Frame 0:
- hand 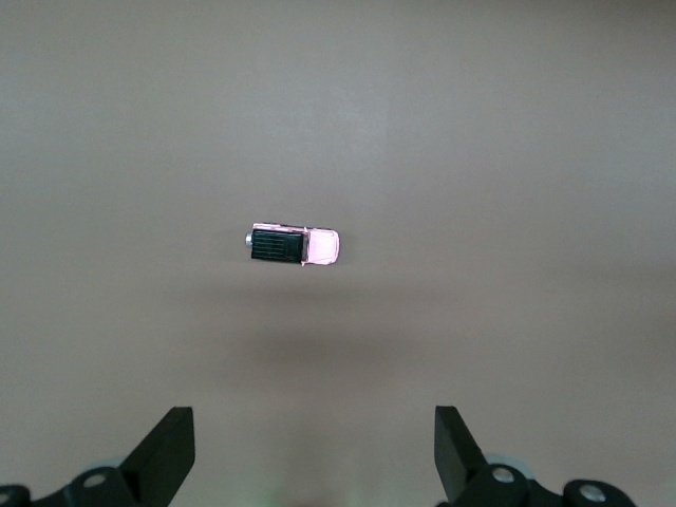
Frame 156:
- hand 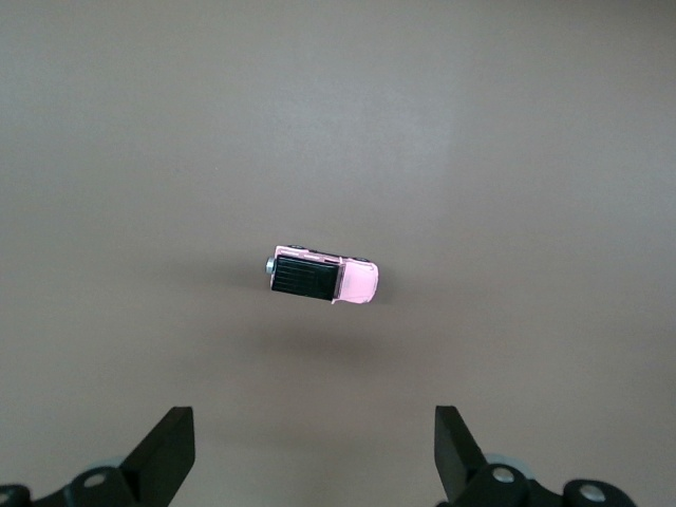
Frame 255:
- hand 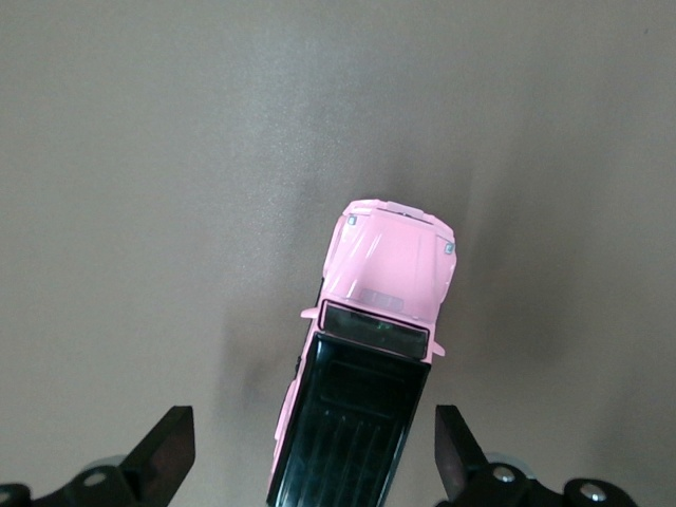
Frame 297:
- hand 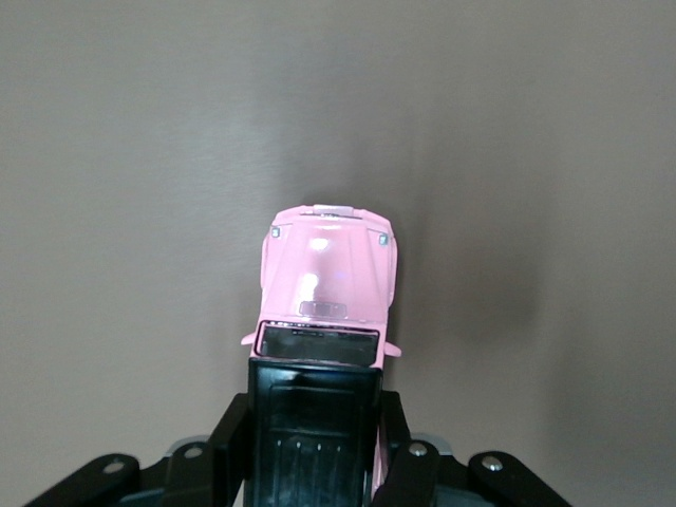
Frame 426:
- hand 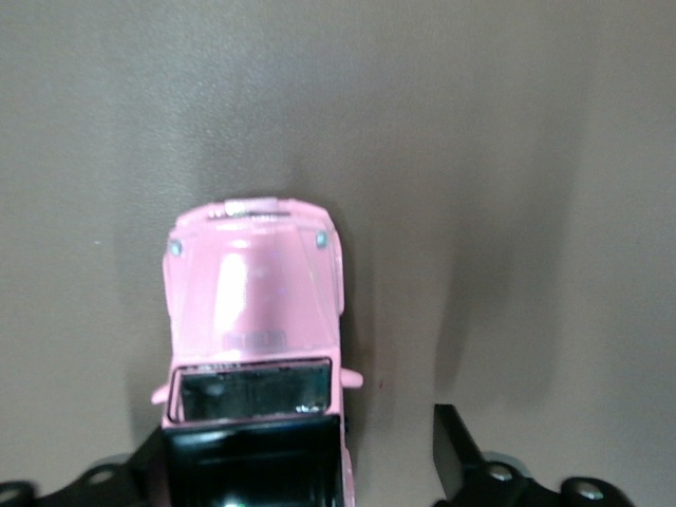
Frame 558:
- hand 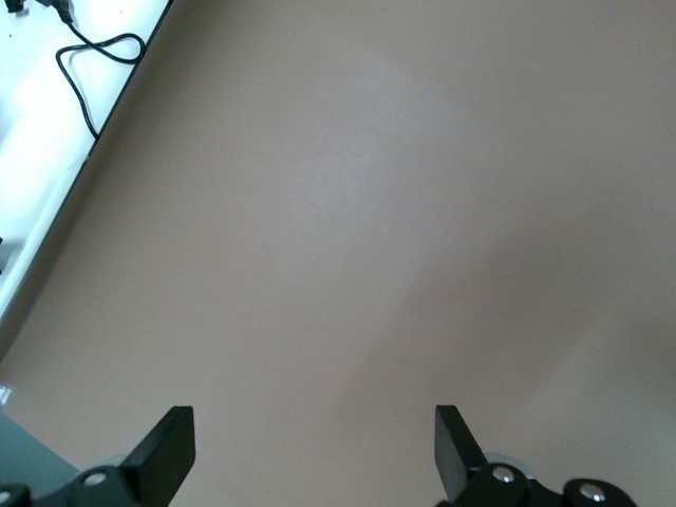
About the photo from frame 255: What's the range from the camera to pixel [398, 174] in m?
0.182
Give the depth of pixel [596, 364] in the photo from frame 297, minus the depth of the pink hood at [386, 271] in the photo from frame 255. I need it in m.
0.046
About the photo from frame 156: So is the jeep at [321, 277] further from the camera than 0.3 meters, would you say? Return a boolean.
true
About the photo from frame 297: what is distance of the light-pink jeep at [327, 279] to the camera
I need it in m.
0.143
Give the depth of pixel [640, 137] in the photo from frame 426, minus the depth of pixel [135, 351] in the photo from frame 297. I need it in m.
-0.059
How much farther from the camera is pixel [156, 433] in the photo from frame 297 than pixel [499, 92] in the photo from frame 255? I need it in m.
0.029
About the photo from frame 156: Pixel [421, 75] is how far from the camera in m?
0.473
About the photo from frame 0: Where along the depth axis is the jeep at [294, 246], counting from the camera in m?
0.572
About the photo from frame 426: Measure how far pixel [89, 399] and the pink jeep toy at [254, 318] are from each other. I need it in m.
0.071
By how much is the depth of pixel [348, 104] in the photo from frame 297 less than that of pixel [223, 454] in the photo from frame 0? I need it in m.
0.479
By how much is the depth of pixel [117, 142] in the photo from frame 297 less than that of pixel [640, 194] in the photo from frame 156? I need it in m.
0.312
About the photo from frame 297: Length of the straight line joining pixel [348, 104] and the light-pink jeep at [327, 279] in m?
0.092
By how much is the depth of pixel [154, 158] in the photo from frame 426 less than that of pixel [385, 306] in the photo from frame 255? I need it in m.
0.028
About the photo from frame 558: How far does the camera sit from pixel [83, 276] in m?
0.615
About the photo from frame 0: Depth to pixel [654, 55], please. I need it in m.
0.582
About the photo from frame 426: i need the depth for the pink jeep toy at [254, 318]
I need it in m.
0.126
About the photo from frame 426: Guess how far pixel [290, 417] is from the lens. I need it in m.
0.117
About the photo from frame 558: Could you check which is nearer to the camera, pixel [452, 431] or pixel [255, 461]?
pixel [452, 431]
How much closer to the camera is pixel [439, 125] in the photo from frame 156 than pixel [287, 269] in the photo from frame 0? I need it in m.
0.141
